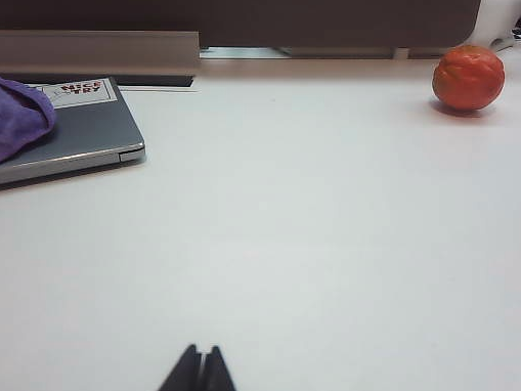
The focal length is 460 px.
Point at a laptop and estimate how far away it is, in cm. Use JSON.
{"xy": [95, 133], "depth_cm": 48.0}
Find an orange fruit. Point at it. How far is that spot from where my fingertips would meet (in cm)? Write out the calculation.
Where the fingertips would meet: at (204, 365), depth ~ 9.6 cm
Orange fruit: at (469, 75), depth ~ 52.7 cm
Ahead = object depth - fingertip depth = 52.7 - 9.6 = 43.1 cm
Right of the fingertips ~ 25.7 cm
Down from the fingertips ~ -15.9 cm
Total distance = sqrt(ahead**2 + right**2 + down**2) = sqrt(43.1**2 + 25.7**2 + (-15.9)**2) = 52.6 cm
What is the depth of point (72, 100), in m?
0.559
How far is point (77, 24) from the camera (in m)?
0.739
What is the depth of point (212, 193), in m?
0.416
